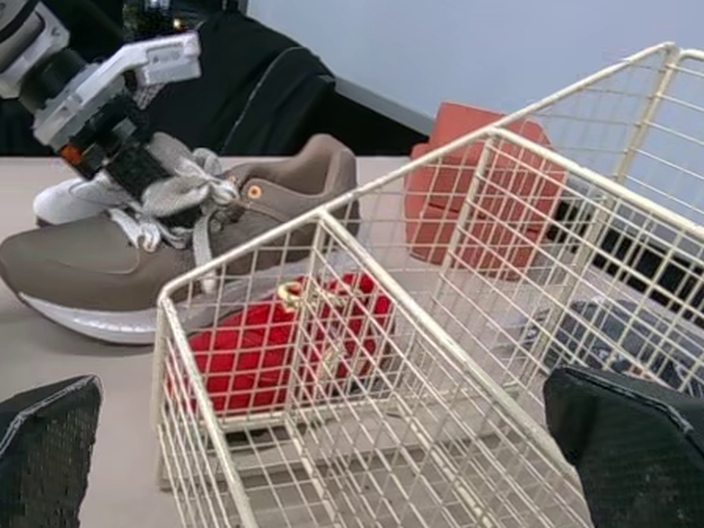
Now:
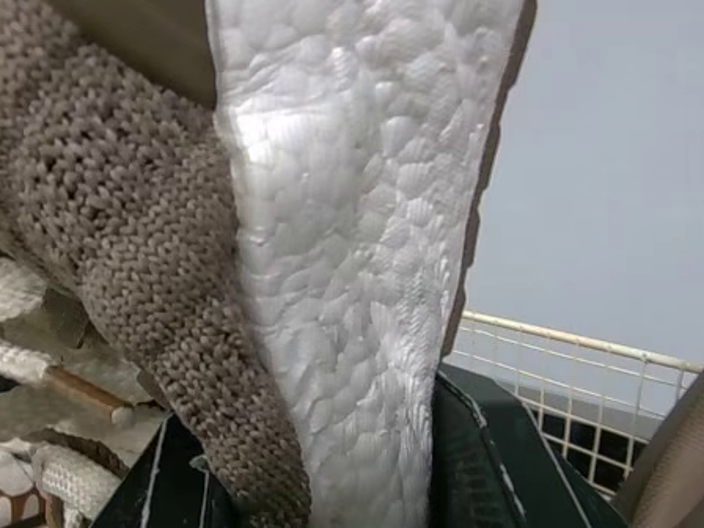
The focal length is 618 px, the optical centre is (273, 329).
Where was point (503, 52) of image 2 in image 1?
moved
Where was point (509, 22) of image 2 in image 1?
moved
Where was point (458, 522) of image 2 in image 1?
on the gripper
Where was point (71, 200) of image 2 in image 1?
moved
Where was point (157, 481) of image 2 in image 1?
on the gripper
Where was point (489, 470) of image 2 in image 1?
on the gripper
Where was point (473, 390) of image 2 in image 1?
on the gripper
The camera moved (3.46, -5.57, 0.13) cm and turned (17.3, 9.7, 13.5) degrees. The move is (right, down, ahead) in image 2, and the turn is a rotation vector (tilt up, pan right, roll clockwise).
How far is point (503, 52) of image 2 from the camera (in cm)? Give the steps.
Match in image 1: it moved, so can't triangulate
Depth ≈ 6.8 cm
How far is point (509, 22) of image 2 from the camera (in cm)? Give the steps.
Match in image 1: it moved, so can't triangulate
Depth ≈ 6.6 cm
